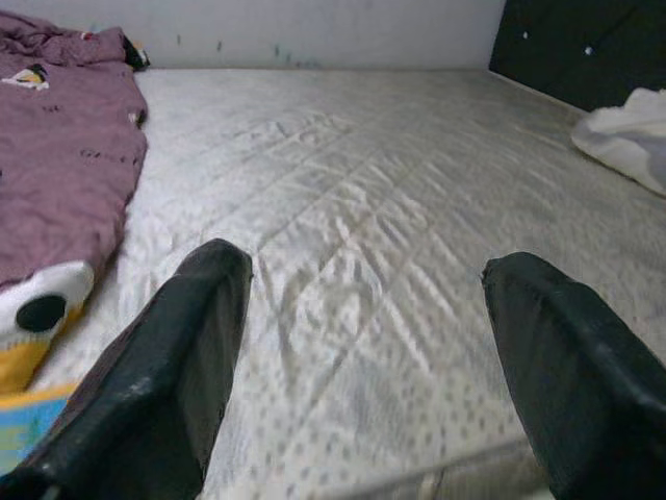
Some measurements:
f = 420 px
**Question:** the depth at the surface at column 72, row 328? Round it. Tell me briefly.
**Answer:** The estimated depth of the surface at column 72, row 328 from the camera is 45 cm.

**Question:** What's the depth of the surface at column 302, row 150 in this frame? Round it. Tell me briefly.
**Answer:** The camera sees the surface at column 302, row 150 at a depth of 88 cm.

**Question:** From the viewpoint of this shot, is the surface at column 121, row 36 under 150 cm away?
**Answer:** Yes

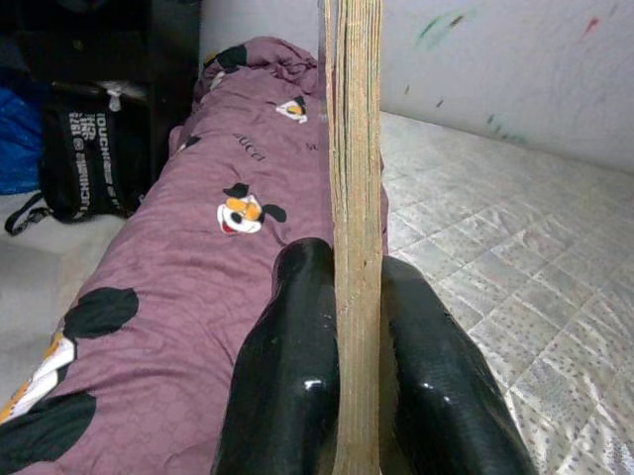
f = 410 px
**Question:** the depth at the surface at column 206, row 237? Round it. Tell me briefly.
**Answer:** The estimated depth of the surface at column 206, row 237 from the camera is 64 cm.

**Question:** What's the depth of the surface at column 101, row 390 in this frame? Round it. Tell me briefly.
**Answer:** The camera sees the surface at column 101, row 390 at a depth of 41 cm.

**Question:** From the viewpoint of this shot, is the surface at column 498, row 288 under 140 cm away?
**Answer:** Yes

